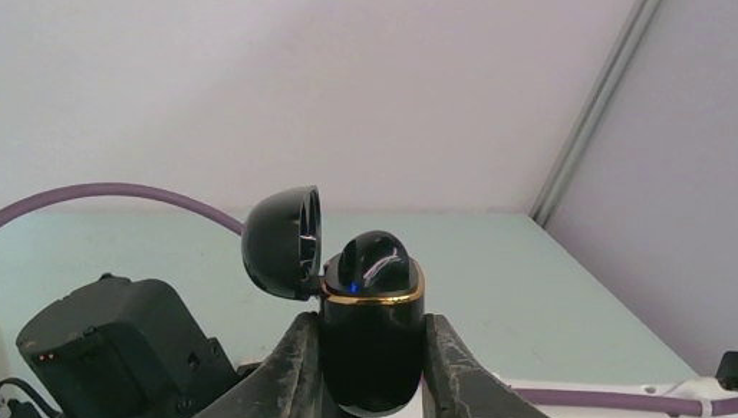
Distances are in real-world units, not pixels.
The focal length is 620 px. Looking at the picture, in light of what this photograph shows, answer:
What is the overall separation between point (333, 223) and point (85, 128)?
0.332m

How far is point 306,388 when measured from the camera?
101 mm

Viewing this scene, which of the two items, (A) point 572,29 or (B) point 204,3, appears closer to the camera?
(B) point 204,3

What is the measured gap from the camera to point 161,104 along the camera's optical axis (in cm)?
70.4

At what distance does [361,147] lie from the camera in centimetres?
85.8

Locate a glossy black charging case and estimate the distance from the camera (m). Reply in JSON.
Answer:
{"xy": [372, 352], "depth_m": 0.124}

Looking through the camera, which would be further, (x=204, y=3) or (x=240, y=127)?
(x=240, y=127)

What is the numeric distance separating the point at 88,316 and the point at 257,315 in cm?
40.1

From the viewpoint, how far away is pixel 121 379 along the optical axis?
0.853 feet

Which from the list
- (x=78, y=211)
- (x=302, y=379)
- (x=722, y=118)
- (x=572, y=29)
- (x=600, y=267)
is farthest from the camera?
(x=600, y=267)

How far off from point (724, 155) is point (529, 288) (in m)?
0.320

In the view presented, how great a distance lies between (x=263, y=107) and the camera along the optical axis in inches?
29.86

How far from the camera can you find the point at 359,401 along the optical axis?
12.7 cm

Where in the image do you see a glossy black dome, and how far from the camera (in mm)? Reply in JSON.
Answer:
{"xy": [375, 260], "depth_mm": 126}

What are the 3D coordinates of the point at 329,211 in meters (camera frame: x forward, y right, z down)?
(0.889, -0.055, 0.005)

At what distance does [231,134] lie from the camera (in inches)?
30.02

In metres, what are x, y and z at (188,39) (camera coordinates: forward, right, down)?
(0.677, -0.191, -0.179)

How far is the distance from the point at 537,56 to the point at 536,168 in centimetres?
20.9

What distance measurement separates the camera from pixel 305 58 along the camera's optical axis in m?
0.746
